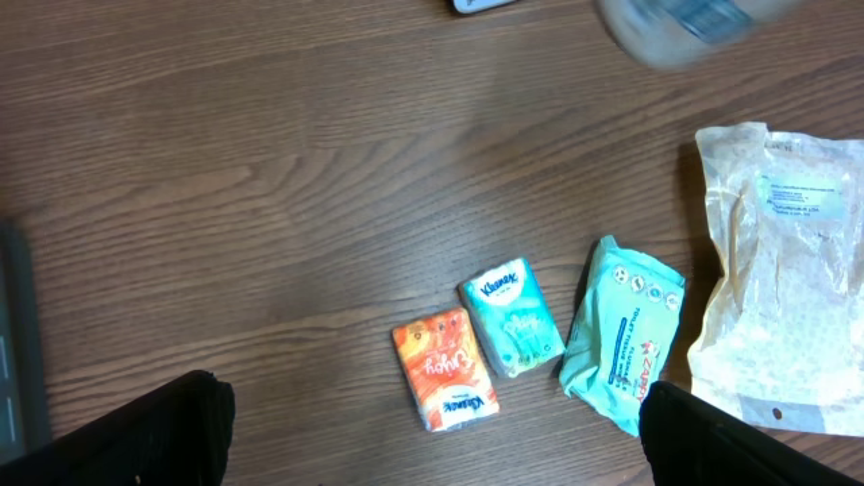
[request] How far must the jaws travel forward to reach the level of the teal wipes pack at pixel (625, 323) (inches)?
[reply] Estimated 7 inches.
[request] With 10 inches more along my pointing direction, would I still be short of the teal tissue pack at pixel (502, 296)? (Y/N)
[reply] N.
[request] Lateral offset direction of the teal wipes pack at pixel (625, 323) relative to the TCP: left or right?
[reply] Should be right.
[request] How far ahead of the fingertips is the orange tissue pack at pixel (436, 342), measured along the gripper's pointing direction (inches)?
[reply] 6 inches or so.
[request] gripper to the teal tissue pack at pixel (502, 296): go left or go right?
[reply] Confirmed: right.
